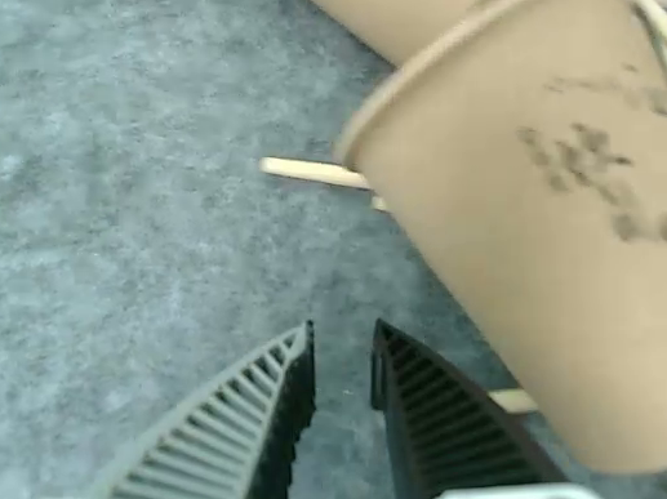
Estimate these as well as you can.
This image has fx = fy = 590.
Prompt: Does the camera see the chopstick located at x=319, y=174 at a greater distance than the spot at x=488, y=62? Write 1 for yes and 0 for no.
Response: 1

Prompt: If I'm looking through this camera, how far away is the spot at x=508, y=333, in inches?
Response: 4.8 inches

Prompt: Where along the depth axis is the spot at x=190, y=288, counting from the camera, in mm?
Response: 157 millimetres

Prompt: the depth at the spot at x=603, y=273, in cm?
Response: 10.5 centimetres

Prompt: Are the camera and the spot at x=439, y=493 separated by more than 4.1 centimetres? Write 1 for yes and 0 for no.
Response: 1

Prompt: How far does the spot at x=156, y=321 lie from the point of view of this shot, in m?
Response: 0.156 metres

